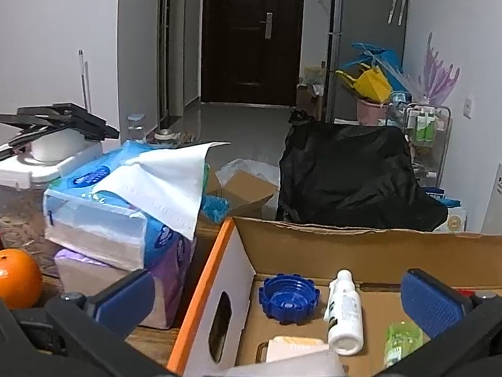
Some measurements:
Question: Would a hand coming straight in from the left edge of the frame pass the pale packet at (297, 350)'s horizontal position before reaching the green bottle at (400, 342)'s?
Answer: Yes

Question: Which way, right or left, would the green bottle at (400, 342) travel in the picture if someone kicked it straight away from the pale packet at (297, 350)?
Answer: Right

